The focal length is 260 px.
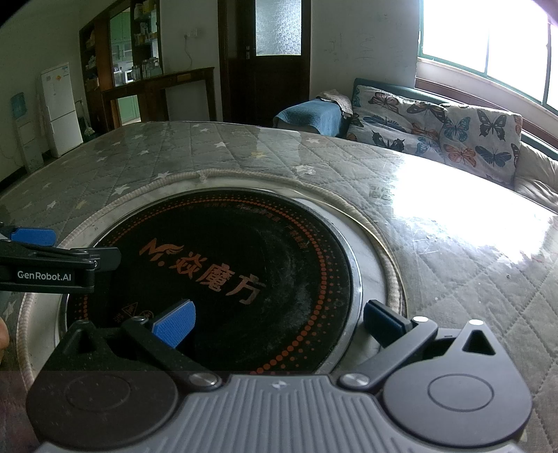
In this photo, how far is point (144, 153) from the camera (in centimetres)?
38.3

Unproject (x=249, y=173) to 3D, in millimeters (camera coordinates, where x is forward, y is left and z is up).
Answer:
(298, 35, 81)

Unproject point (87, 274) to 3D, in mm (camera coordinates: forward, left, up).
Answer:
(128, 119, -21)

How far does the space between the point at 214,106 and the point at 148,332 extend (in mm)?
2574

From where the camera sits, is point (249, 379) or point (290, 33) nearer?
point (249, 379)

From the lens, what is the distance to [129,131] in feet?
1.74

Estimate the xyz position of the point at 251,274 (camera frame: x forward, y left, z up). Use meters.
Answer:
(0.183, 0.019, -0.024)

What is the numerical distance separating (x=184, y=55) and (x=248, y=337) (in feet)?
9.21

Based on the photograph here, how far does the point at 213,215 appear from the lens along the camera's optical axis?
9.46 inches

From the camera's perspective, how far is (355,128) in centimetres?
137.1

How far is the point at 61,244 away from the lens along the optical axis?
200mm

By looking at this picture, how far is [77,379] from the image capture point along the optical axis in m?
0.04

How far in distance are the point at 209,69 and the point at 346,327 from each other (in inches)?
98.75

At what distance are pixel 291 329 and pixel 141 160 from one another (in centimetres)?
35.6

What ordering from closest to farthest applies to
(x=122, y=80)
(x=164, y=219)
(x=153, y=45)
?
(x=164, y=219), (x=153, y=45), (x=122, y=80)

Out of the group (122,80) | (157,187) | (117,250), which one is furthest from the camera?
(122,80)

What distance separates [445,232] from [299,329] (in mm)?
173

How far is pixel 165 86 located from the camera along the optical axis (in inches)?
64.85

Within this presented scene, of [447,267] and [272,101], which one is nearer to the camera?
[447,267]

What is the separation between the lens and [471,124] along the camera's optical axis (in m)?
1.12

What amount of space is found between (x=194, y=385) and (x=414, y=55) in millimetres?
2015

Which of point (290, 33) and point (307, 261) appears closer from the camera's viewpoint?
point (307, 261)

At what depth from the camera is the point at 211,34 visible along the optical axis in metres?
1.76
